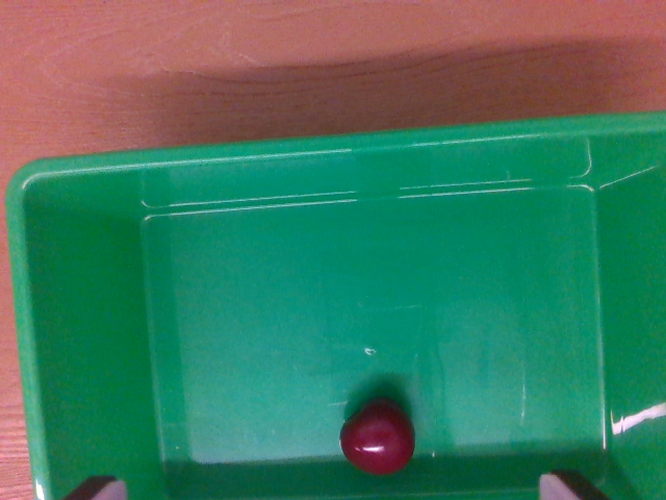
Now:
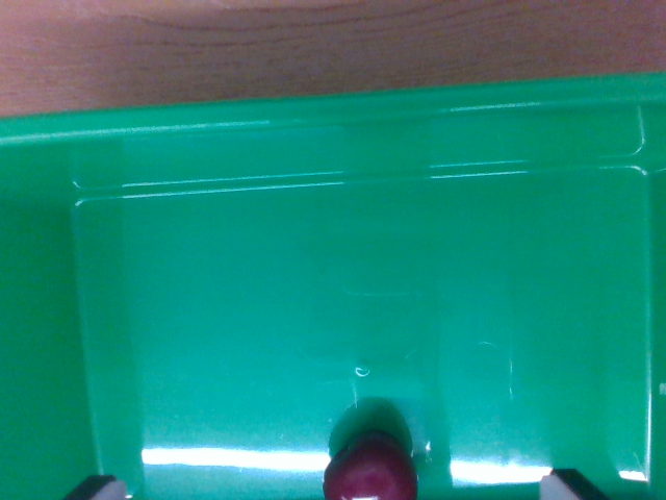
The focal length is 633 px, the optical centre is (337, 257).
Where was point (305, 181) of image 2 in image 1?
[324, 199]
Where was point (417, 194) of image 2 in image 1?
[413, 208]
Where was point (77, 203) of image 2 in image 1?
[145, 218]
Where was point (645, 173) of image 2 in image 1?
[592, 190]
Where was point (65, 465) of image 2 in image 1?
[135, 426]
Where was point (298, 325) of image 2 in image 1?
[319, 315]
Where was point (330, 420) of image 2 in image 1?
[345, 392]
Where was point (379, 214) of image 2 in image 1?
[383, 224]
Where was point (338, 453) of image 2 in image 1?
[352, 415]
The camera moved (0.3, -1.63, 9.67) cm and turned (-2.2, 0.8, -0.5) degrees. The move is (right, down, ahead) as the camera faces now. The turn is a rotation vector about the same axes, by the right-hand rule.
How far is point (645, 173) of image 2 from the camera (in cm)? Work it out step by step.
Match in image 1: (592, 190)
Lens distortion: small
Corrected for the turn = (592, 190) rotated by (2.2, -0.8, 0.5) degrees = (584, 168)
Shift in x = 584 - 645 = -61 px
Pixels from centre = 584 - 337 = 247 px
Depth = (focal length * move right - pixels from centre * move ahead) / shift = (633 * 0.3 - 247 * 9.67) / (-61) = (189.9 - 2388.49) / (-61) = -2198.59 / (-61) = 36.0 cm
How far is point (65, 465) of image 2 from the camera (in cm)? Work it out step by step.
Match in image 1: (135, 426)
Lens distortion: small
Corrected for the turn = (135, 426) rotated by (2.2, -0.8, 0.5) degrees = (126, 399)
Shift in y = 399 - 465 = -66 px
Pixels from centre = 399 - 257 = 142 px
Depth = (focal length * move down - pixels from centre * move ahead) / shift = (633 * (-1.63) - 142 * 9.67) / (-66) = (-1031.79 - 1373.14) / (-66) = -2404.93 / (-66) = 36.4 cm
